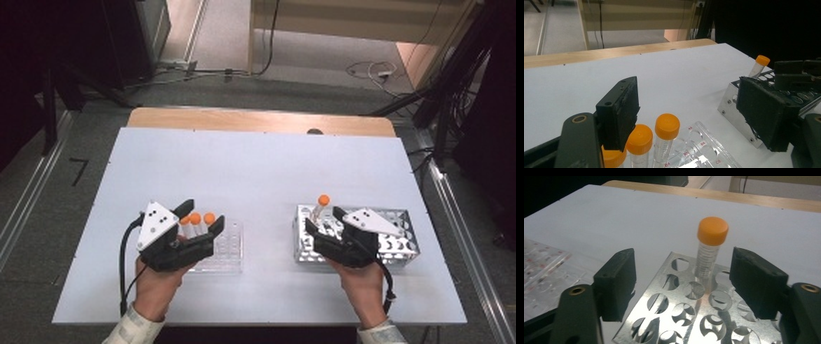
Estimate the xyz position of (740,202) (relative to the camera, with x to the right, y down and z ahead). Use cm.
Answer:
(18.4, -15.6, 40.4)

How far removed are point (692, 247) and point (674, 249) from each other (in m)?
0.032

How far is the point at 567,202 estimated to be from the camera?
44.8cm

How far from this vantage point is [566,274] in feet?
0.819

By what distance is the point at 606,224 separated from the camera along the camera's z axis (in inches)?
13.77

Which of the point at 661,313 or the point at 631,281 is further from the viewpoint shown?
the point at 661,313

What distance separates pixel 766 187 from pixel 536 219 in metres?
1.978

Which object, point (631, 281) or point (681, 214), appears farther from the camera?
point (681, 214)

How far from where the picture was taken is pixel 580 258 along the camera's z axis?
10.94 inches

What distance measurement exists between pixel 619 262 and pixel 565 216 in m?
0.409

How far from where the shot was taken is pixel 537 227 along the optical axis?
36.2 centimetres

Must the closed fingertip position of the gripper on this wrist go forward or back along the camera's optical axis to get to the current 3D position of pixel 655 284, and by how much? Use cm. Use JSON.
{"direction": "forward", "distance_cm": 2.7}

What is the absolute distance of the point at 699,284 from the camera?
0.135 meters

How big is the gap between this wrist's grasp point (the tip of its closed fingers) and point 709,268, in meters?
0.036

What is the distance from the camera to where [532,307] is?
0.555 feet

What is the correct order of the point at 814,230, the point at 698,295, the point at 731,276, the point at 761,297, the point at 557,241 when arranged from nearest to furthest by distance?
the point at 761,297
the point at 731,276
the point at 698,295
the point at 814,230
the point at 557,241

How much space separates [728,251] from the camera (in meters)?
0.262

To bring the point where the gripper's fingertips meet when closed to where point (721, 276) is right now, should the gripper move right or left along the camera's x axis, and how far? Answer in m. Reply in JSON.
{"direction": "right", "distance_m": 0.037}

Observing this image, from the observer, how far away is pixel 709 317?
0.114 meters

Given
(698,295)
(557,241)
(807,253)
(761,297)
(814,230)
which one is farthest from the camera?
(557,241)

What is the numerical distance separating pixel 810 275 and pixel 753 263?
20.7 cm

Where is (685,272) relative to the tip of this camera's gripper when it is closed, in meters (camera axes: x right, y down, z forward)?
(0.004, 0.004, 0.033)

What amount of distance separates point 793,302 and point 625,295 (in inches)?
3.17

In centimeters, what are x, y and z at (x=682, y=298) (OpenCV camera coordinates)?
(0.9, 3.2, 12.7)

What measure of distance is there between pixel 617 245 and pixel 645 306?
20.0cm

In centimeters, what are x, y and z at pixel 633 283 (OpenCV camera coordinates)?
(-2.5, 1.5, 9.8)

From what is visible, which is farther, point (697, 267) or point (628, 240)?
point (628, 240)
